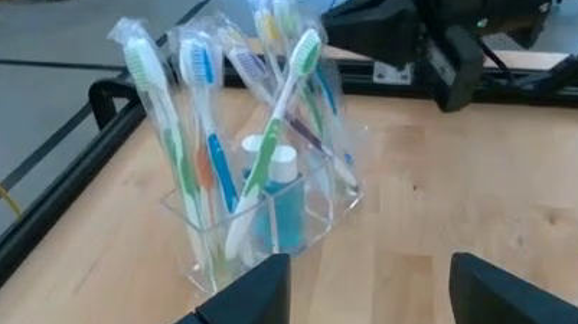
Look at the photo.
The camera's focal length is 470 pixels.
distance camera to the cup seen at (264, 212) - 14 in
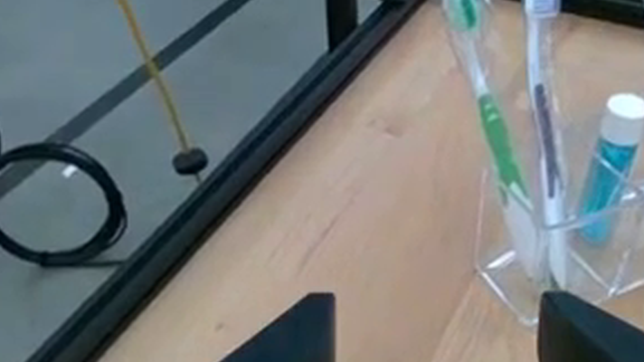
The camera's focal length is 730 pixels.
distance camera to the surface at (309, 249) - 17 in
